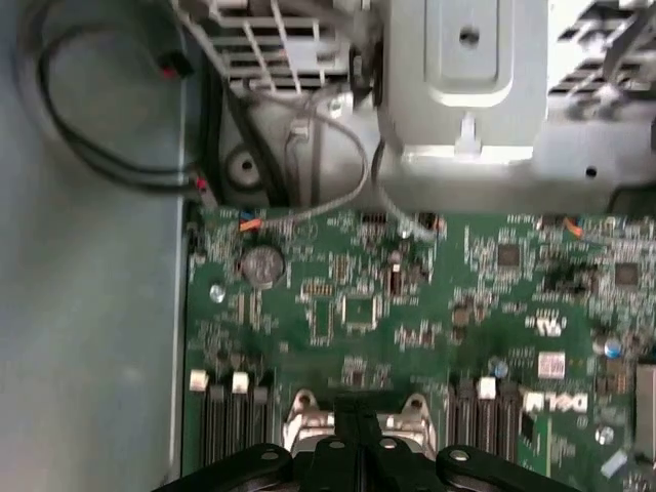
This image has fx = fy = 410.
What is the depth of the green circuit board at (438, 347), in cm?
20.6
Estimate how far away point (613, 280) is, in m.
0.20
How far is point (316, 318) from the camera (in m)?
0.21
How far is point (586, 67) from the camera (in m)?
0.18
